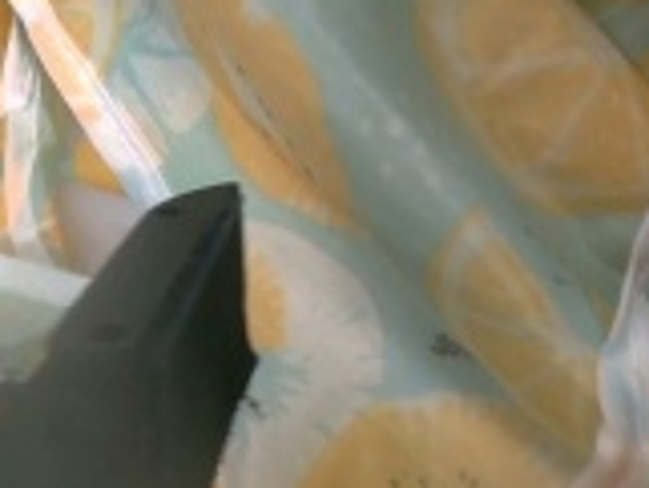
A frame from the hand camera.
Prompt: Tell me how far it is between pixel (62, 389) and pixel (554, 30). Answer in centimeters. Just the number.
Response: 9.6

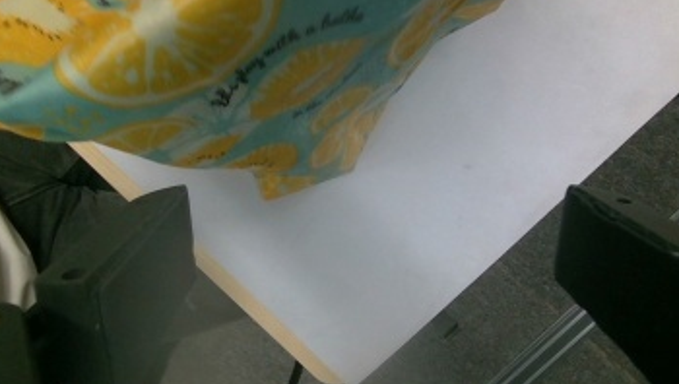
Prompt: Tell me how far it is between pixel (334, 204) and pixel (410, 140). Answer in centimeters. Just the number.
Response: 8.2

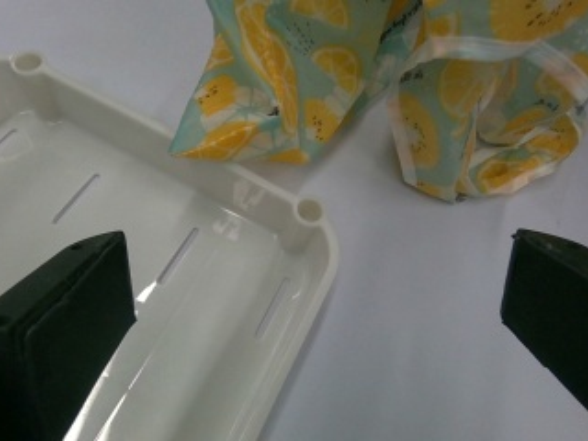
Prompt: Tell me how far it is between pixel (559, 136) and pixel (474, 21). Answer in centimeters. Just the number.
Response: 14.9

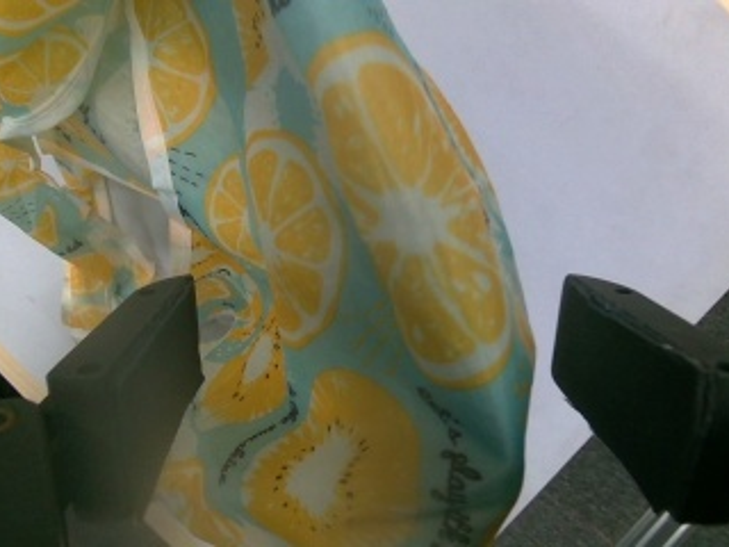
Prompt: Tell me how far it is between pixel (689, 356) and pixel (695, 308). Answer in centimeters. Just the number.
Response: 31.9

